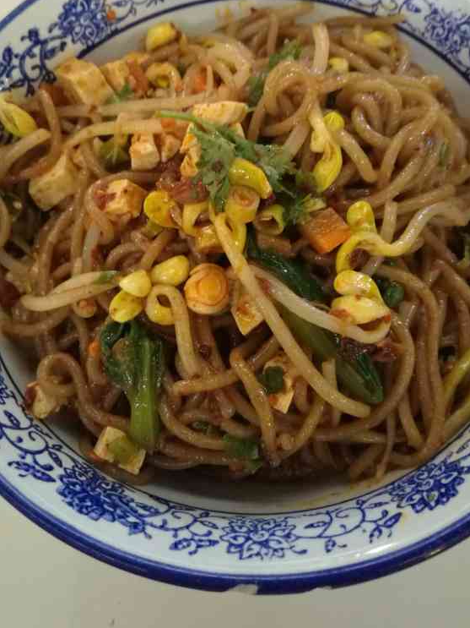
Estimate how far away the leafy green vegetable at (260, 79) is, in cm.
22.4
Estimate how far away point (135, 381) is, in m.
0.18
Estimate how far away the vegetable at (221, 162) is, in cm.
20.2
